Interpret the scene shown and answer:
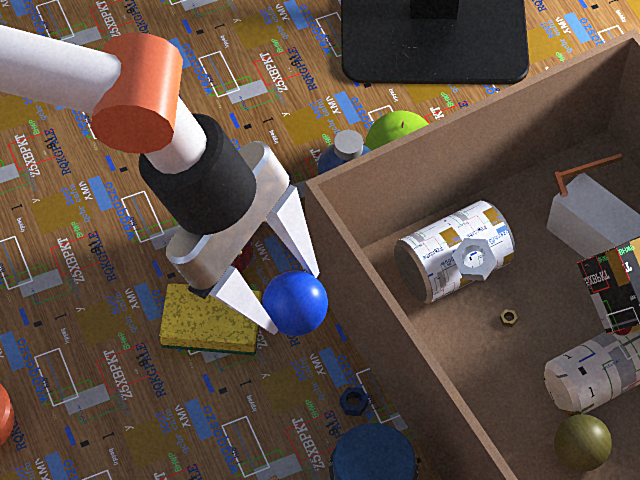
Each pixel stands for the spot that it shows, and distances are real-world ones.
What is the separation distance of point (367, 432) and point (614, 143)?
20.58 inches

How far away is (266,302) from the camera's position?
1378mm

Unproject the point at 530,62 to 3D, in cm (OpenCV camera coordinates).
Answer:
(24.8, -20.9, 188.9)

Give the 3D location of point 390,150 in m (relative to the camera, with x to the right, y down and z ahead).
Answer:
(0.071, -0.090, 1.613)

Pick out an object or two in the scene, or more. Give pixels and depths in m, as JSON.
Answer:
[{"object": "hex key", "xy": [567, 174], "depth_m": 1.719}, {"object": "can", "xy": [438, 245], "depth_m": 1.664}]

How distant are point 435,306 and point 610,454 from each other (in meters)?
0.241

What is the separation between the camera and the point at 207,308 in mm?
1679

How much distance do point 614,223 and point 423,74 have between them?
1.015ft

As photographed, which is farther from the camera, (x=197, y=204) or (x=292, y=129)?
(x=292, y=129)

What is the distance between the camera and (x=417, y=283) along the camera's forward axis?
1.681m

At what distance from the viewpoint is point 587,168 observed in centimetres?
171.7

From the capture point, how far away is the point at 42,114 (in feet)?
6.045

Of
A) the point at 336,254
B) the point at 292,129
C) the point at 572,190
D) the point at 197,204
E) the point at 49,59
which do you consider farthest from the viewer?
the point at 292,129

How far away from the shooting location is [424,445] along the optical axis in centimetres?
161.4

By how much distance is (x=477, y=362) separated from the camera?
1.676 m

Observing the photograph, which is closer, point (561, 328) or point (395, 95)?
point (561, 328)

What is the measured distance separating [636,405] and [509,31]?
1.628 feet

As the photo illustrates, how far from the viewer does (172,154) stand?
1.183 meters
